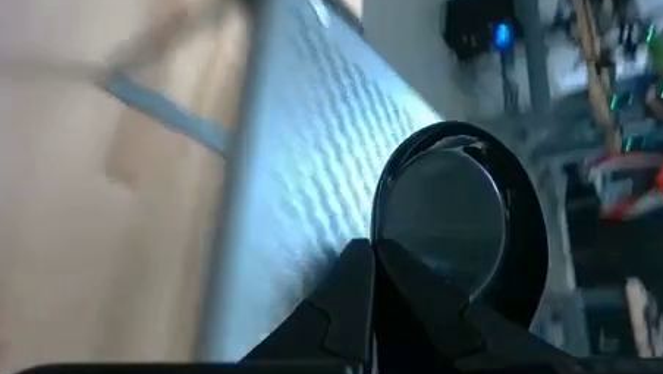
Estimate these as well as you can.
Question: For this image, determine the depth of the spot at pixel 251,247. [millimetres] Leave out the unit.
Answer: 162

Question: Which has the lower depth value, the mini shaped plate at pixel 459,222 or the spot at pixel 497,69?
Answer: mini shaped plate at pixel 459,222

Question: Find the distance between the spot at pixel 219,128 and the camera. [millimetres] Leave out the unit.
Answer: 364

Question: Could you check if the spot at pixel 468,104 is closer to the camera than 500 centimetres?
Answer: yes

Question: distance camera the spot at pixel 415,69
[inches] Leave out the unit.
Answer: 108

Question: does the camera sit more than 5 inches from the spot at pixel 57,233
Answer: yes

